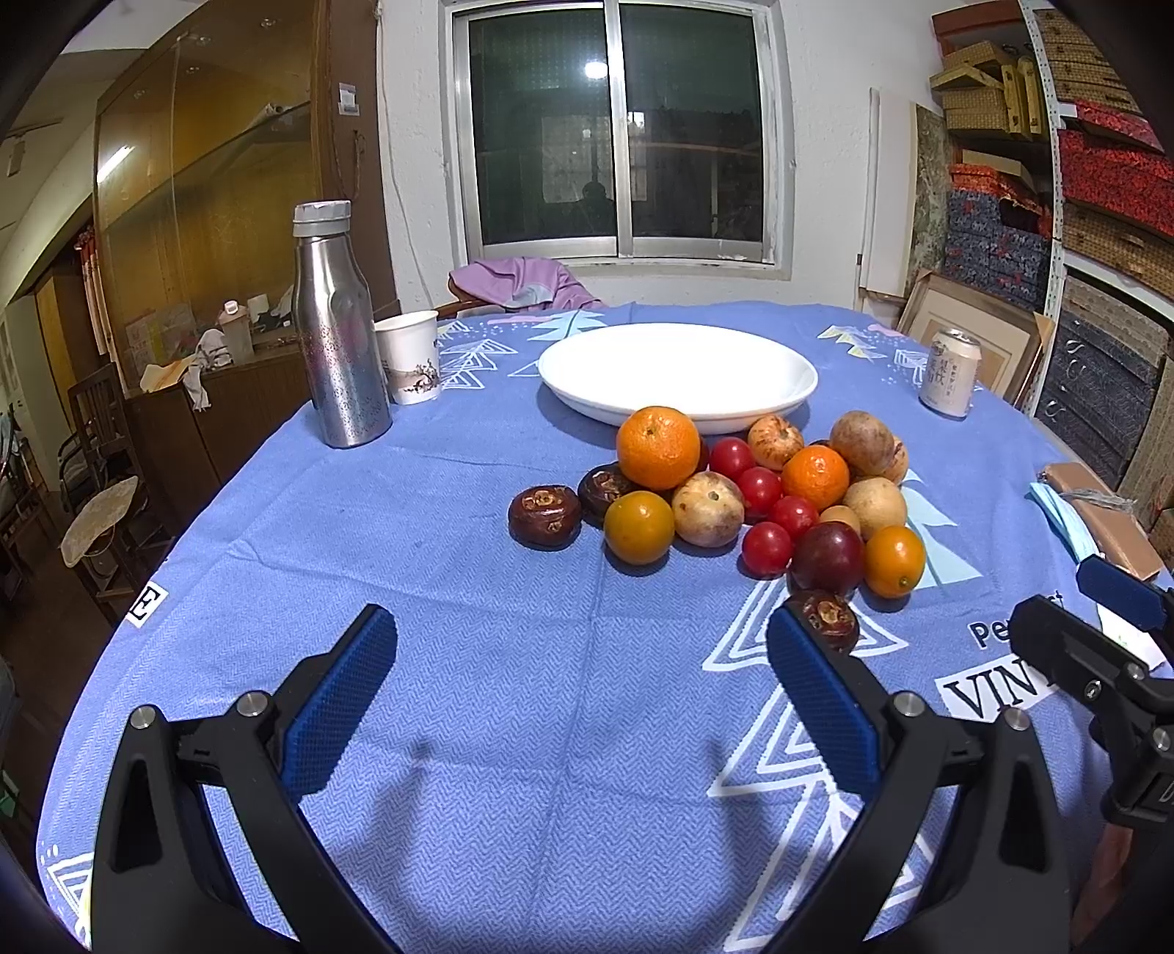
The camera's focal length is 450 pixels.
Determine whether the dark wrinkled fruit at (544, 514) is wider than 2.1cm. Yes or no?
yes

How far away does the dark wrinkled fruit at (544, 514) sit from the point where this was shot?
approximately 25cm

From where the camera stands, is the orange at (658, 442) or the paper cup at (409, 349) closer?
the orange

